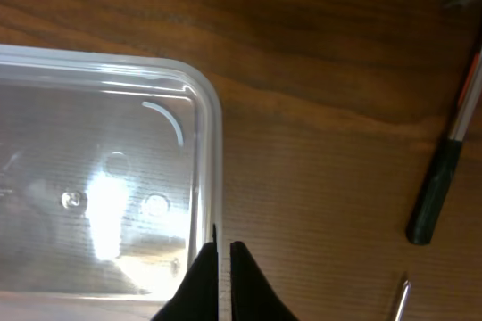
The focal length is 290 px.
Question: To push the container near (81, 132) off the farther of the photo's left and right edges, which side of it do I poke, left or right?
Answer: left

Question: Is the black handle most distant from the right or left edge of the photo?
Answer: left

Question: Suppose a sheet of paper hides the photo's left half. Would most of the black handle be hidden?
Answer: no

